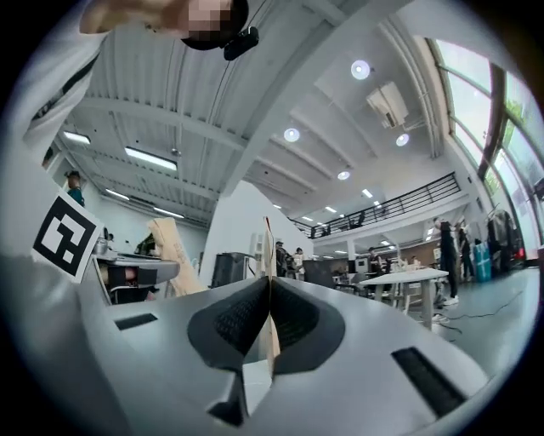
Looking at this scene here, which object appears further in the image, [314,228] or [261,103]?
[314,228]

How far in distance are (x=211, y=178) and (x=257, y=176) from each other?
4.14 m

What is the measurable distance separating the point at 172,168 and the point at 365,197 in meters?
6.87

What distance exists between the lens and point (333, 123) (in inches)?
153.90

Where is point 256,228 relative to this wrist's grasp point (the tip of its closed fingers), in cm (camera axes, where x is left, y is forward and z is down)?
(45.7, 367.5, 34.8)

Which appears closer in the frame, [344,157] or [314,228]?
[344,157]

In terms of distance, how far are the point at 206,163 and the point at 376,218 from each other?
244.26 inches

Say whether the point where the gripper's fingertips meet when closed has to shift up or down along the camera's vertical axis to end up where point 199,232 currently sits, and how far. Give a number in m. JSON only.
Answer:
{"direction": "down", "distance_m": 0.546}

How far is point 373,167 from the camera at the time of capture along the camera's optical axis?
182.90 inches

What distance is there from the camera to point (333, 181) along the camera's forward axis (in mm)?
6358

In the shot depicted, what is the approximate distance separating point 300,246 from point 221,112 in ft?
14.73

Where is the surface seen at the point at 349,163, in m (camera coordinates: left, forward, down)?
(-3.678, 5.295, -2.458)

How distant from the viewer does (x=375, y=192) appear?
15.378 ft

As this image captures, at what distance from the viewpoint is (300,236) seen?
190.29 inches

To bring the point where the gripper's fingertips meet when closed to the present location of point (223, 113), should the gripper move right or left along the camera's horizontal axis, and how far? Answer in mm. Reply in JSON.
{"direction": "left", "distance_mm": 635}

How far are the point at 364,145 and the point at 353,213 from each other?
314.0 centimetres

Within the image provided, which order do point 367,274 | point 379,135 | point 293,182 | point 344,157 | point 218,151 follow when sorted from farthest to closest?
1. point 293,182
2. point 344,157
3. point 379,135
4. point 367,274
5. point 218,151

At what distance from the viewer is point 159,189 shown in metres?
3.12

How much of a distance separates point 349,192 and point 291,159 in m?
3.16

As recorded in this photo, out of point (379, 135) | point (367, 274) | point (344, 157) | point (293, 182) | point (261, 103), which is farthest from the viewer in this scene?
point (293, 182)

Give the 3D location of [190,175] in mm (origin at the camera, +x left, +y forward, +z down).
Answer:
(1882, 2633, -912)

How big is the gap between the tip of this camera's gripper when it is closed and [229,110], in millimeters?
1975

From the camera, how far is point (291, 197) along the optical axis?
25.681ft

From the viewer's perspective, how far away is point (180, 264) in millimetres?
185

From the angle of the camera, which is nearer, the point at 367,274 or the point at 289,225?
the point at 367,274

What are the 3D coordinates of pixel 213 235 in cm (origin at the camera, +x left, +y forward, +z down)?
(120.7, 252.1, 42.2)

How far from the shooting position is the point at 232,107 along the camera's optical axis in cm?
133.1
